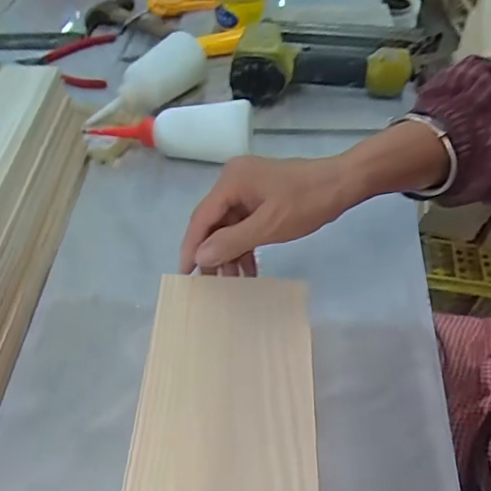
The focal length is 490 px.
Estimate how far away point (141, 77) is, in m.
0.548
